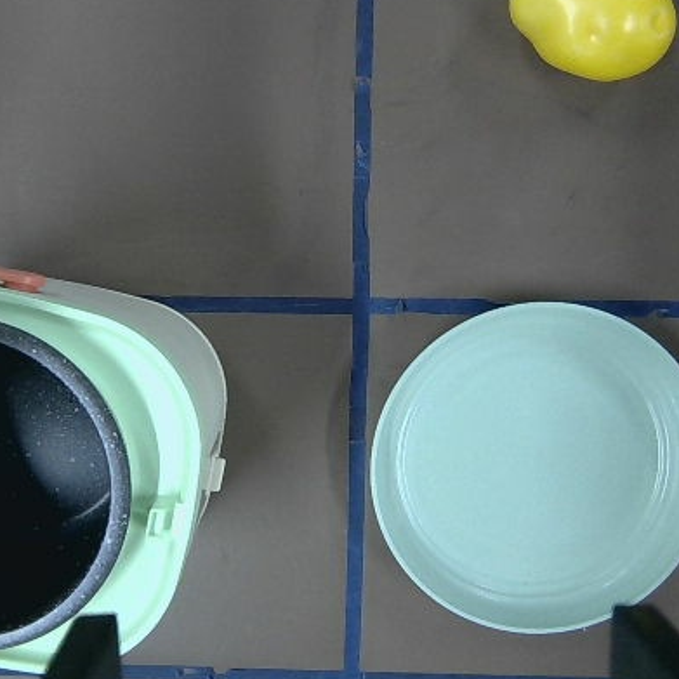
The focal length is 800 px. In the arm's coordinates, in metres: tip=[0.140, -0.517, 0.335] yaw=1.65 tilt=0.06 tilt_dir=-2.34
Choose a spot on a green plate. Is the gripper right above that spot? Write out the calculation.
Green plate: at (542, 466)
Where the gripper would land: (344, 403)
Gap right in the image ~ 0.120 m
Gap up in the image ~ -0.040 m
Image right, in the arm's axes = (cos(yaw), sin(yaw)) = (cos(1.65), sin(1.65)) = (-0.079, 0.997)
Image up, in the arm's axes = (-sin(yaw), cos(yaw)) = (-0.997, -0.079)
Move = gap right * image right + gap up * image up = 0.120 * (-0.079, 0.997) + (-0.040) * (-0.997, -0.079) = (0.030, 0.123) m
New position = tip + move = (0.140, -0.517) + (0.030, 0.123) = (0.170, -0.394) m
Length of the move = sqrt(0.030**2 + 0.123**2) = 0.127 m
Lined up (within 0.02 m)? 0.127 >= 0.02, so no
